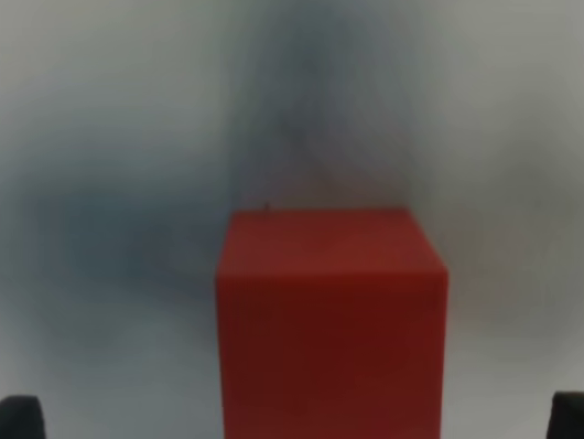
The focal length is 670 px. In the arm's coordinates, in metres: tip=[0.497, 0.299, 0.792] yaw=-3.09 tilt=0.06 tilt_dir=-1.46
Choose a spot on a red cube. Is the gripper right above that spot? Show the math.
Red cube: pixel (328, 336)
Spot straight below the gripper: (305, 369)
Offset right in the picture ≈ 0.004 m
Offset up in the picture ≈ 0.007 m
Picture right, in the arm's axes = (cos(yaw), sin(yaw)) = (cos(-3.09), sin(-3.09)) = (-0.999, -0.052)
Picture up, in the arm's axes = (-sin(yaw), cos(yaw)) = (0.052, -0.999)
Move = offset right × picture right + offset up × picture up = 0.004 × (-0.999, -0.052) + 0.007 × (0.052, -0.999) = (-0.004, -0.007) m
New position = tip + move = (0.497, 0.299) + (-0.004, -0.007) = (0.493, 0.292) m
Distance to move = √((-0.004)² + (-0.007)²) = 0.008 m
Lined up (within 0.02 m)? 0.008 < 0.02, so yes
